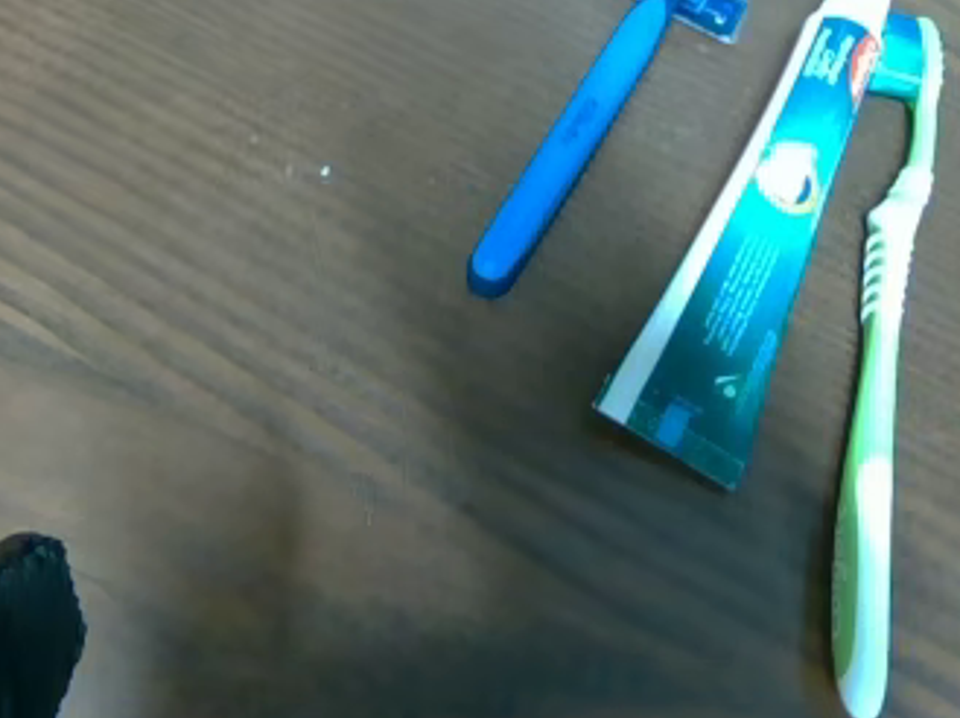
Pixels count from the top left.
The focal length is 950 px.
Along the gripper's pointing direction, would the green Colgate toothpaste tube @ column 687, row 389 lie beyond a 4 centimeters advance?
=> Yes.
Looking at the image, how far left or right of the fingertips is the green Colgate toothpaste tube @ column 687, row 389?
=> 3.9 centimeters to the right.
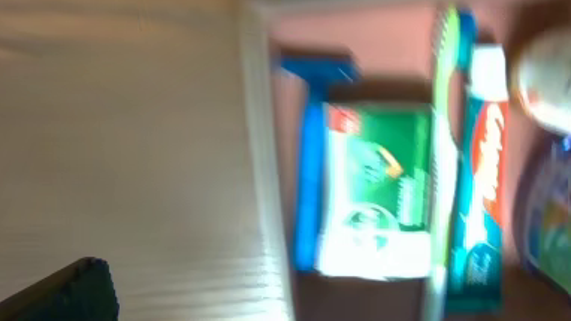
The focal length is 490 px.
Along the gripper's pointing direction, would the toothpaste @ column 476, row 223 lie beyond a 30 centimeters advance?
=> No.
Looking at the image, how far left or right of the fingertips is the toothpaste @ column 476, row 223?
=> 8.0 centimeters to the right.
